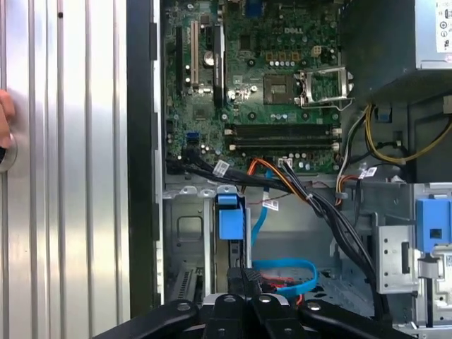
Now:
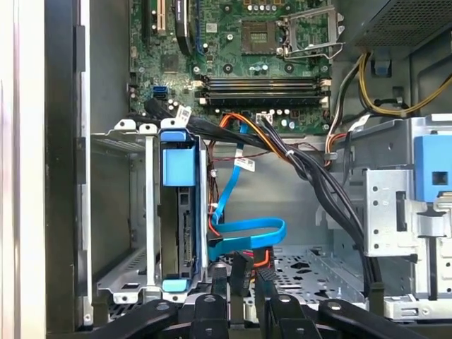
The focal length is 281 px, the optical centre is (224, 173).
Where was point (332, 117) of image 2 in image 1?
[342, 159]
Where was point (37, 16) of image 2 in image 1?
[79, 65]
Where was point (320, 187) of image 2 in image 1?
[336, 228]
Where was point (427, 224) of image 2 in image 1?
[425, 268]
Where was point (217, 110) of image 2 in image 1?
[243, 154]
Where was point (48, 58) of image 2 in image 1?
[130, 141]
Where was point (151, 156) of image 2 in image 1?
[208, 214]
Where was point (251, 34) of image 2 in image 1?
[272, 85]
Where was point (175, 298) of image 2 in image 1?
hidden
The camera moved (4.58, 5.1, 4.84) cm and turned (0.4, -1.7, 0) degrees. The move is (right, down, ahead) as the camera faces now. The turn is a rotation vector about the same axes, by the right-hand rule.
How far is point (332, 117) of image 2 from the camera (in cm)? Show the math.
Match in image 1: (342, 159)
Lens distortion: small
Without the rotation = (342, 159) rotated by (-0.4, 1.7, 0) degrees = (352, 161)
Parallax in y = 161 - 117 = 44 px
Pixels from centre = 161 - 173 = -12 px
Depth = (focal length · move down - pixels from centre · move ahead) / parallax = (281 · 5.1 - (-12) · 4.84) / 44 = (1433.1 - (-58.08)) / 44 = 1491.18 / 44 = 33.9 cm
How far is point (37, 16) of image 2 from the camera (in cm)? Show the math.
Match in image 1: (79, 65)
Lens distortion: small
Without the rotation = (79, 65) rotated by (-0.4, 1.7, 0) degrees = (90, 69)
Parallax in x = 90 - 37 = 53 px
Pixels from centre = 90 - 224 = -134 px
Depth = (focal length · move right - pixels from centre · move ahead) / parallax = (281 · 4.58 - (-134) · 4.84) / 53 = (1286.98 - (-648.56)) / 53 = 1935.54 / 53 = 36.5 cm
